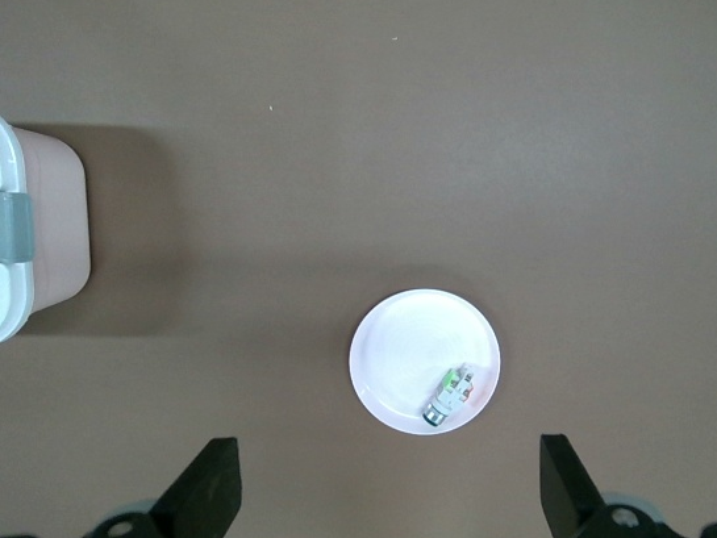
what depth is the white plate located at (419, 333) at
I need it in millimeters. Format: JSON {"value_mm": 629}
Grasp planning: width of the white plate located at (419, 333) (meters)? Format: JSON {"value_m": 0.183}
